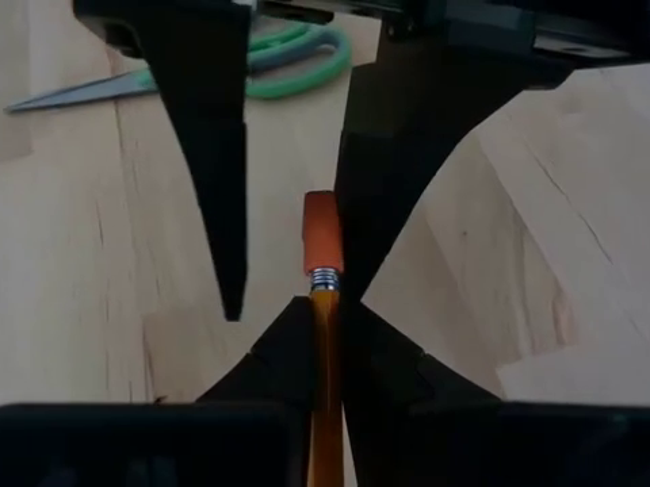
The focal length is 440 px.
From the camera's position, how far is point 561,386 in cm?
18.8

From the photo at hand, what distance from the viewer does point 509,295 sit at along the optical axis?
0.667 ft

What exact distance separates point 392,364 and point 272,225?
145mm

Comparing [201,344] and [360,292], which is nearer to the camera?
[360,292]

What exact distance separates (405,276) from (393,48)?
4.35 inches

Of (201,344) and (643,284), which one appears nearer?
(201,344)

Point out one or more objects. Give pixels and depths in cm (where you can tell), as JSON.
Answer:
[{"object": "green-handled scissors", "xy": [256, 71]}, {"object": "orange pencil", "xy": [322, 292], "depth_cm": 10.6}]

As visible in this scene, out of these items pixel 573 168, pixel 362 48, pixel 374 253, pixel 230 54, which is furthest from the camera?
pixel 362 48

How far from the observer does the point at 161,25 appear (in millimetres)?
74

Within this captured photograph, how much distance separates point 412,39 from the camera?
10.7 cm

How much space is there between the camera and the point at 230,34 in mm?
78

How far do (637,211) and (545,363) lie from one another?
9.8 centimetres

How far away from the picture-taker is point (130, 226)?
0.203 m

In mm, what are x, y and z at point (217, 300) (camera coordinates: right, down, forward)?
(-48, 26, 191)

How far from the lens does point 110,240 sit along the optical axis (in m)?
0.199

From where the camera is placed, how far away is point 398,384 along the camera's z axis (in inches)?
2.60

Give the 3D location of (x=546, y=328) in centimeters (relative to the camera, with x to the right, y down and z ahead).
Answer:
(9.5, 3.7, 19.8)

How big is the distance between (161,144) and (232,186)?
149 millimetres
